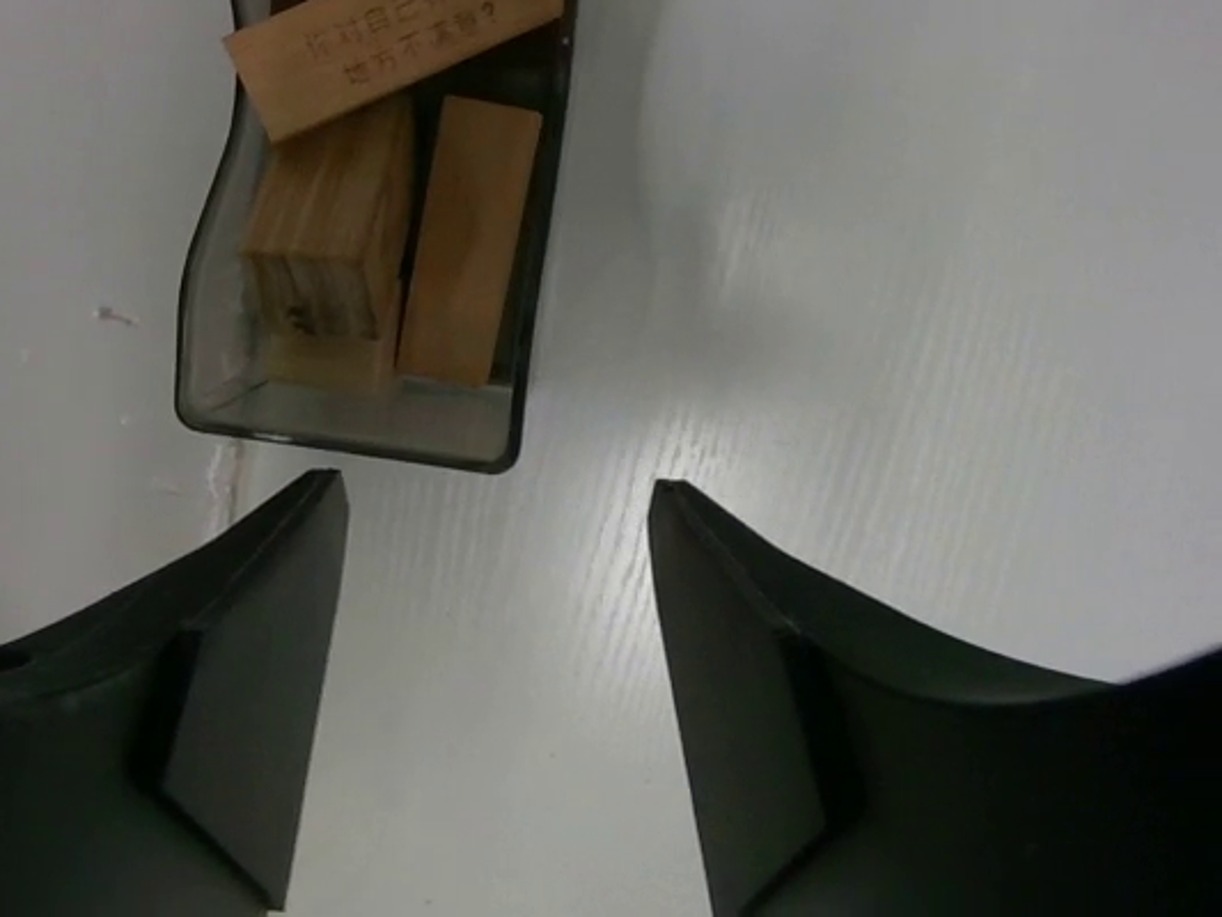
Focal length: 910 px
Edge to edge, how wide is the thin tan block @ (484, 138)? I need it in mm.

25 millimetres

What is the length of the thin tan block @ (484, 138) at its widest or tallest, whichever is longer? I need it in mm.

72 millimetres

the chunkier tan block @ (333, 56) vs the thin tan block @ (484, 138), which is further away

the thin tan block

